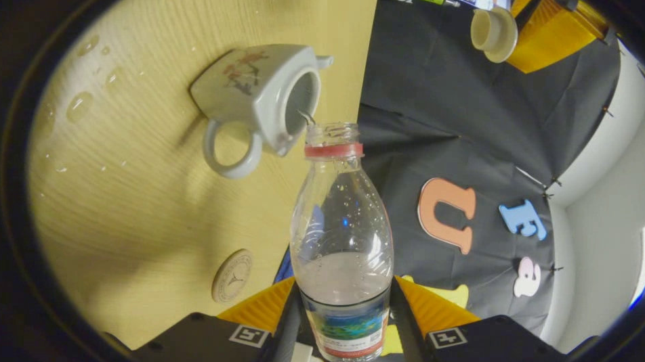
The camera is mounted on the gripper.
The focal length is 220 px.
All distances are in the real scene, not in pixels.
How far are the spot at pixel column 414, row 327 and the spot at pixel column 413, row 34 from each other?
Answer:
111 cm
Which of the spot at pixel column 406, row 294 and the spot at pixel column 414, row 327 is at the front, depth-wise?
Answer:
The spot at pixel column 414, row 327
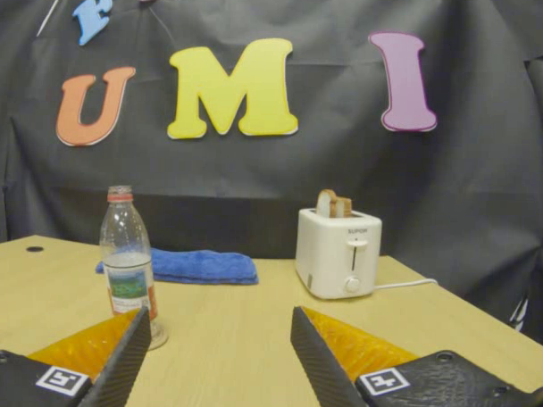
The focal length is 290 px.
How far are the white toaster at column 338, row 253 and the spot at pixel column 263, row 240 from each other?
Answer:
30 cm
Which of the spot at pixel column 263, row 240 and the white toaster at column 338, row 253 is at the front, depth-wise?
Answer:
The white toaster at column 338, row 253
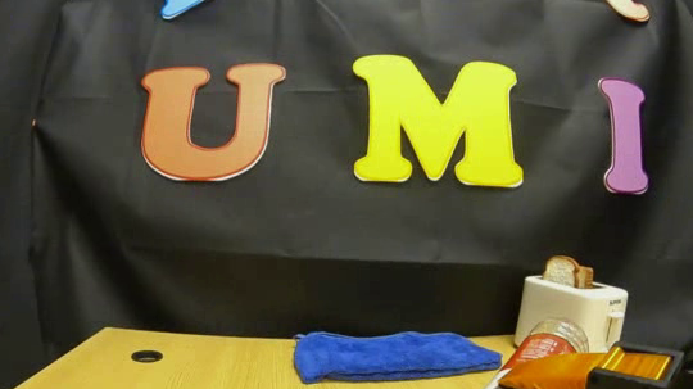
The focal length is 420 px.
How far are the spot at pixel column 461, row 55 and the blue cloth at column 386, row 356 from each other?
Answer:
73 cm
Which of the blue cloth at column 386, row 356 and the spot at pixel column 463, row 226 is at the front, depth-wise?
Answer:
The blue cloth at column 386, row 356
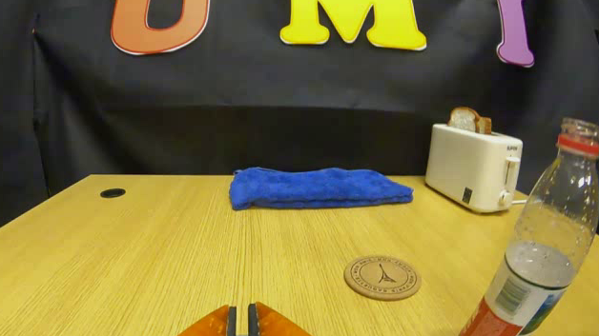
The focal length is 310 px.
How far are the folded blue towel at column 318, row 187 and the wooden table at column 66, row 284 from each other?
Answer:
45 cm
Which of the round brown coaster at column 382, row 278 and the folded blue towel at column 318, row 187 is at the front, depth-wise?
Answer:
The round brown coaster
